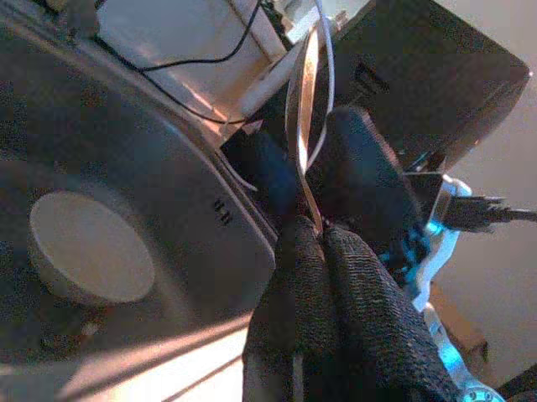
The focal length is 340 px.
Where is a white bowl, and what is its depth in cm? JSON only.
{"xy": [87, 246], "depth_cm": 38.7}
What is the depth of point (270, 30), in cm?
62.5
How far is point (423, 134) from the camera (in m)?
0.50
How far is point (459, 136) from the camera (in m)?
0.50
